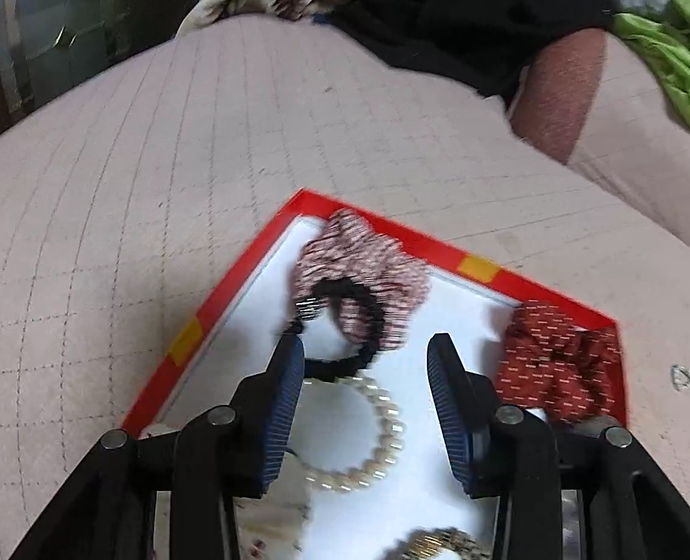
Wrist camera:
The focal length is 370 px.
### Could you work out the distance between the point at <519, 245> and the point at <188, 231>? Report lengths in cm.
27.5 cm

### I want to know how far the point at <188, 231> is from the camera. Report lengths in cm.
Its depth is about 24.8 cm.

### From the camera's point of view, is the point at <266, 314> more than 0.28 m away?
No.

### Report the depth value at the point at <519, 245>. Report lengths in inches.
12.1 in.

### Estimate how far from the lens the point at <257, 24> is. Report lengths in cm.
I'd say 50.3 cm.

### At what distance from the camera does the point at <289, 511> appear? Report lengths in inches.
The point at <289, 511> sits about 4.7 in away.

